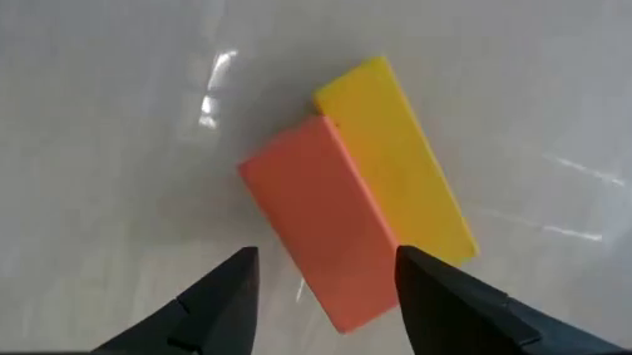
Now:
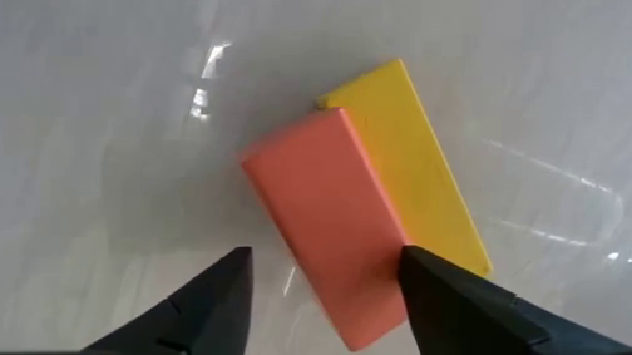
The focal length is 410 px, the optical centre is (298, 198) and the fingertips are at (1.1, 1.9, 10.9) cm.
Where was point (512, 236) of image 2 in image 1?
[504, 225]
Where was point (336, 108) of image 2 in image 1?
[322, 116]
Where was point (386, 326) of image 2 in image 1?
[375, 311]
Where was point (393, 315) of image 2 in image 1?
[382, 301]
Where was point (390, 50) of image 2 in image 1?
[375, 50]
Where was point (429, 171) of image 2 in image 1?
[416, 164]
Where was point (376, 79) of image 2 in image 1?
[359, 78]
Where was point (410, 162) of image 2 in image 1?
[398, 156]
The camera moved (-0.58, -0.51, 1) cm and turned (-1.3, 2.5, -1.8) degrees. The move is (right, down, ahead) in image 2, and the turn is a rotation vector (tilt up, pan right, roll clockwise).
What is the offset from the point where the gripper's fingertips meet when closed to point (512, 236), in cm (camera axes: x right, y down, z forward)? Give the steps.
Match in image 1: (504, 225)
Lens distortion: small
Corrected for the turn = (504, 225) rotated by (1.3, -2.5, 1.8) degrees = (481, 221)
Shift in x = 481 - 512 = -31 px
Pixels from centre = 481 - 298 = 183 px
Depth = (focal length * move right - pixels from centre * move ahead) / shift = (410 * (-0.58) - 183 * 1) / (-31) = (-237.8 - 183) / (-31) = -420.8 / (-31) = 13.6 cm
Right of the camera = (x - centre x) * depth / focal length = (512 - 298) * 13.6 / 410 = 7.1 cm
Down from the camera = (y - centre y) * depth / focal length = (236 - 198) * 13.6 / 410 = 1.3 cm
From the fingertips = (right, down, depth) - fingertips = (7.1, 1.3, 13.6) - (1.1, 1.9, 10.9) = (6.0, -0.6, 2.7) cm
Between the fingers? no
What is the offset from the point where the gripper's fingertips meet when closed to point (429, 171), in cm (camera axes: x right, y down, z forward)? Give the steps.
Match in image 1: (416, 164)
Lens distortion: small
Corrected for the turn = (416, 164) rotated by (1.3, -2.5, 1.8) degrees = (398, 158)
Shift in x = 398 - 429 = -31 px
Pixels from centre = 398 - 298 = 100 px
Depth = (focal length * move right - pixels from centre * move ahead) / shift = (410 * (-0.58) - 100 * 1) / (-31) = (-237.8 - 100) / (-31) = -337.8 / (-31) = 10.9 cm
Right of the camera = (x - centre x) * depth / focal length = (429 - 298) * 10.9 / 410 = 3.5 cm
Down from the camera = (y - centre y) * depth / focal length = (171 - 198) * 10.9 / 410 = -0.7 cm
From the fingertips = (right, down, depth) - fingertips = (3.5, -0.7, 10.9) - (1.1, 1.9, 10.9) = (2.4, -2.6, 0.0) cm
Between the fingers? no
